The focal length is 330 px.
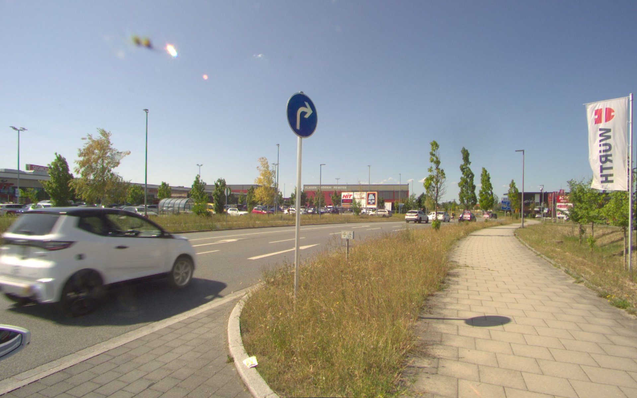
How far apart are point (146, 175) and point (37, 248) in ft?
101

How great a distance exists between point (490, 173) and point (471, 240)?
26499 millimetres

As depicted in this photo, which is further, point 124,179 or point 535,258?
point 124,179

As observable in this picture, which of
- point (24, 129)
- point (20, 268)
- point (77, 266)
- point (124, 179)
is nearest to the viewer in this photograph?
point (20, 268)

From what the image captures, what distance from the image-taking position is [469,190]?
30.3 m

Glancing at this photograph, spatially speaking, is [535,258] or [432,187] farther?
[432,187]

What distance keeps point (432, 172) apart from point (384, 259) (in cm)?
1339

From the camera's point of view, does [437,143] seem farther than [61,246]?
Yes

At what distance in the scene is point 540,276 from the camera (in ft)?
23.7

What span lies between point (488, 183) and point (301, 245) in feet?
110

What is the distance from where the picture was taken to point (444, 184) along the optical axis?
19915 mm

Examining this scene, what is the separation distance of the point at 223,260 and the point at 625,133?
17434mm

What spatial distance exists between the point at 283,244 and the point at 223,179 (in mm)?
28444

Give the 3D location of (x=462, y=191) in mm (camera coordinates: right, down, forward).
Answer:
(13511, -1266, 30639)

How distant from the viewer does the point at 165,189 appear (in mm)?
56228

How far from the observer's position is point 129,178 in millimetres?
23226

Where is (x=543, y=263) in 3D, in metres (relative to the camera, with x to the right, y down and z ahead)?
(6.14, 1.54, 8.92)

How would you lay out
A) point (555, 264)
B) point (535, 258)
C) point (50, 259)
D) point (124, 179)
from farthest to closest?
1. point (124, 179)
2. point (535, 258)
3. point (555, 264)
4. point (50, 259)

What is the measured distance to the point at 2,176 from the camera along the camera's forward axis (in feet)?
180

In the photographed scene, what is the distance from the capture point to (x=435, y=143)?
19.9 metres

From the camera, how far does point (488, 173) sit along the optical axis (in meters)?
39.1

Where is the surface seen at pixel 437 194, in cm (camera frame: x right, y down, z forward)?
(735, -64, 2022)

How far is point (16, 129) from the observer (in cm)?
4026
